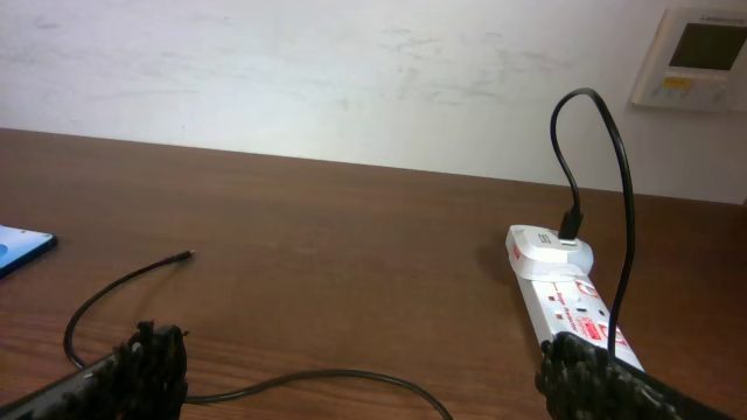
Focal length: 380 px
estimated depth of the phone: 37.1 centimeters
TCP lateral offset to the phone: 34.3 centimeters to the left
